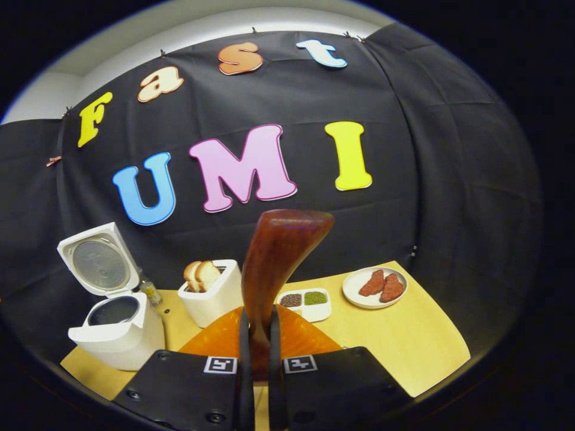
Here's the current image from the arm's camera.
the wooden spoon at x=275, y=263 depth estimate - 86 mm.
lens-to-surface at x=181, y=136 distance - 620 mm.
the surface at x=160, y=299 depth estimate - 569 mm.
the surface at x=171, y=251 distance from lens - 715 mm.
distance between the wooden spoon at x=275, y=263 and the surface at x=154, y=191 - 787 mm.
